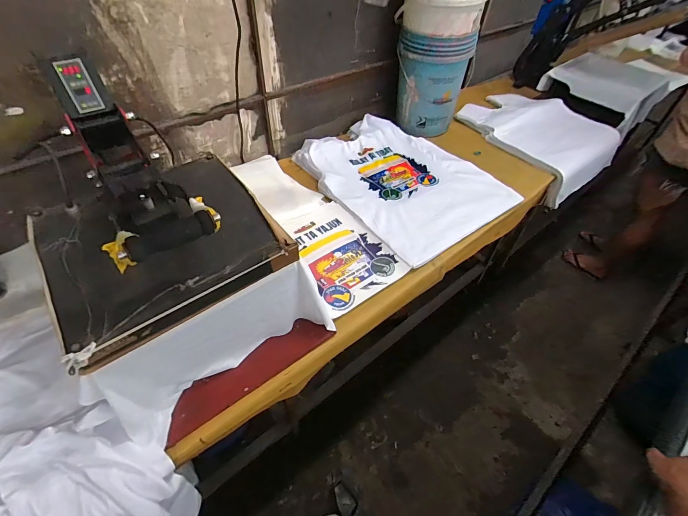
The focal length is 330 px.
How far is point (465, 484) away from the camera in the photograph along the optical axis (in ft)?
4.127

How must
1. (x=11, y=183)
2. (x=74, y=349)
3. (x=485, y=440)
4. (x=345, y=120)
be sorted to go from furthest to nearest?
1. (x=345, y=120)
2. (x=485, y=440)
3. (x=11, y=183)
4. (x=74, y=349)

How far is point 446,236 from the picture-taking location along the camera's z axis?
1028 mm

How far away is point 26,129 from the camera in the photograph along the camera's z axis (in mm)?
808

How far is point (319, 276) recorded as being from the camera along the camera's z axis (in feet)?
3.050

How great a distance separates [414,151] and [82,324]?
1222 mm

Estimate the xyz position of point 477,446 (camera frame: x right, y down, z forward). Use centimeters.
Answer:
(52.2, 73.6, 129.9)

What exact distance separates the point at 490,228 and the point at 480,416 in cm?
77.8

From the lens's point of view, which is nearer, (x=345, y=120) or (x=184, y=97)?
(x=184, y=97)

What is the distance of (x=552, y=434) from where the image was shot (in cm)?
133.9

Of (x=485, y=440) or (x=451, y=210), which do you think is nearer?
(x=451, y=210)

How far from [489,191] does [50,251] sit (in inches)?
46.12

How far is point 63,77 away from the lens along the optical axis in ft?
2.204

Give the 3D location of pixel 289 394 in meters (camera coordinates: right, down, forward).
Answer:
(-0.126, 0.314, 0.767)

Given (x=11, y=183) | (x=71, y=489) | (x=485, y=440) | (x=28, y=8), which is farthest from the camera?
(x=485, y=440)

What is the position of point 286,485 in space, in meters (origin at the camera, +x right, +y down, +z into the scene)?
(-0.211, 0.835, 1.224)

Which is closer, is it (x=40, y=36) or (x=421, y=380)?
(x=40, y=36)

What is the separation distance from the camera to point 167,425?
0.665 m

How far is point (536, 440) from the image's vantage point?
4.359 ft

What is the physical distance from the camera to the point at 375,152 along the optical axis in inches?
52.88

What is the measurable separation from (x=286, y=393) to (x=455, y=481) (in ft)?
3.025

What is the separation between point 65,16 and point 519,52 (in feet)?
7.246

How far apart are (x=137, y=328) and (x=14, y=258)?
27.21 inches
